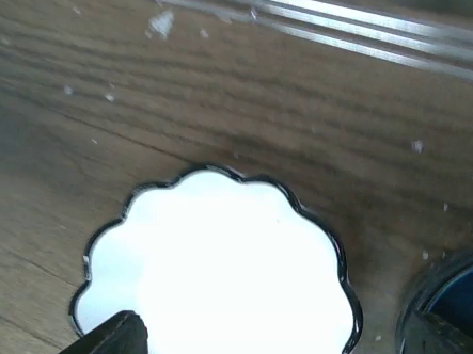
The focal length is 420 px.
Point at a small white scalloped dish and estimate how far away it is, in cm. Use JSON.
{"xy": [231, 273], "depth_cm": 23.3}
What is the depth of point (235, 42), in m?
0.256
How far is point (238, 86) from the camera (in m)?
0.251
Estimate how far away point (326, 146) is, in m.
0.235
